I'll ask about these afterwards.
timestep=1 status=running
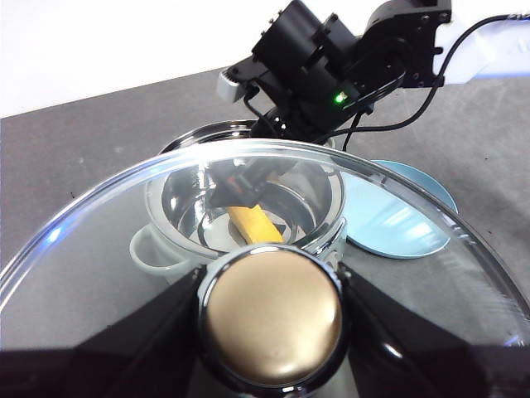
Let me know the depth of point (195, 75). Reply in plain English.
Close to 34.3 inches.
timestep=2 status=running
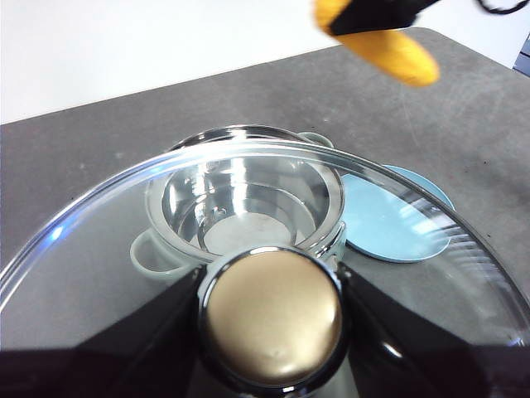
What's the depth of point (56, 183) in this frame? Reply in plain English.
About 24.9 inches from the camera.
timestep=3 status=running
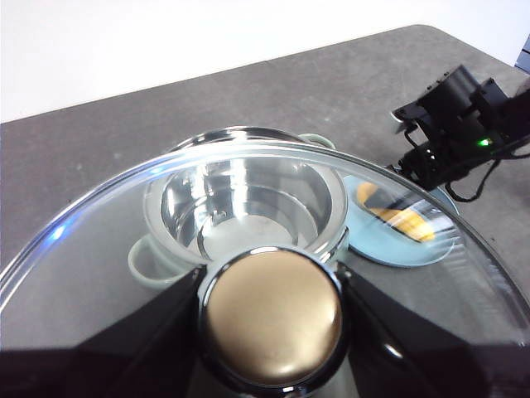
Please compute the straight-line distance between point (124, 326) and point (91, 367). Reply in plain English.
1.1 inches
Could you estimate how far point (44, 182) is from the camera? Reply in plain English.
It's 24.6 inches away.
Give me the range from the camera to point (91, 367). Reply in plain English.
Maybe 2.4 inches.
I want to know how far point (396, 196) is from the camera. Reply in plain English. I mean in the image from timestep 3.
About 7.6 inches from the camera.
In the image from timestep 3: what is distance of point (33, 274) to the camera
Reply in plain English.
Point (33, 274) sits about 6.4 inches away.
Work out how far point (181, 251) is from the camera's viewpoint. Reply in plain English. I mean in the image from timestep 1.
Depth: 14.3 inches.
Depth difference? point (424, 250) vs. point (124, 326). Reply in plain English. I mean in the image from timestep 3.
18.0 inches more distance.
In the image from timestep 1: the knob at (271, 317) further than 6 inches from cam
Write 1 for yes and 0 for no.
0
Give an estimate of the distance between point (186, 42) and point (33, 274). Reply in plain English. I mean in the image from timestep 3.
They're about 29.4 inches apart.
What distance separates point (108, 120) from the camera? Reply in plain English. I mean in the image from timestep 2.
Somewhere near 29.9 inches.
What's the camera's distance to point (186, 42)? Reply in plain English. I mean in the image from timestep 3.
About 31.8 inches from the camera.
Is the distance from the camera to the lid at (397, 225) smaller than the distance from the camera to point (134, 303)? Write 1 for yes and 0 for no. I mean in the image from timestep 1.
0
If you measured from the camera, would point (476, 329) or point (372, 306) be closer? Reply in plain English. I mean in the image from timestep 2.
Point (372, 306), it seems.
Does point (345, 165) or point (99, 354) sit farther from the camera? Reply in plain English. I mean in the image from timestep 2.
My answer is point (345, 165).
